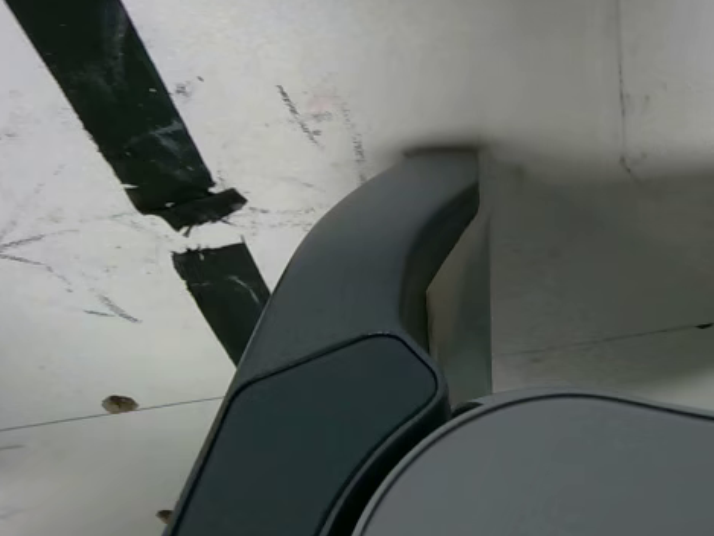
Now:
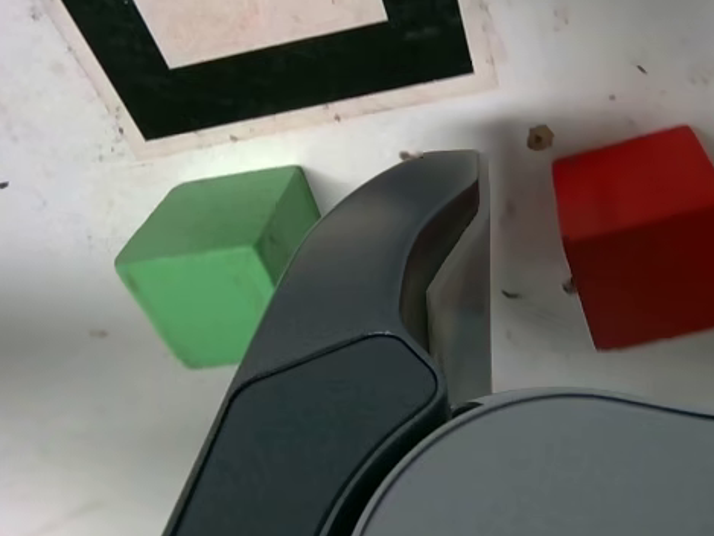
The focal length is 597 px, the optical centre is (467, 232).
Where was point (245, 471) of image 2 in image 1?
on the gripper
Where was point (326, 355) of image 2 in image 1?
on the gripper
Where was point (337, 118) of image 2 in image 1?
out of view
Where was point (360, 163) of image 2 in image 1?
out of view
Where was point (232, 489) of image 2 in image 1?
on the gripper
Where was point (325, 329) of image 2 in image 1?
on the gripper
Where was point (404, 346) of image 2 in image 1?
on the gripper
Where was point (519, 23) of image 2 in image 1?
out of view
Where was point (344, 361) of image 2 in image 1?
on the gripper
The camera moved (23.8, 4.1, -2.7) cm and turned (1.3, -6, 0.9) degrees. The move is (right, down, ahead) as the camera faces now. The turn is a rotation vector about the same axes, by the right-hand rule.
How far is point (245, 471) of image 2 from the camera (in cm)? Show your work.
Same point in image 1: it moves with the camera, so can't triangulate
Depth ≈ 6.3 cm
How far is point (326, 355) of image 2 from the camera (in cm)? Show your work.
Same point in image 1: it moves with the camera, so can't triangulate
Depth ≈ 7.4 cm
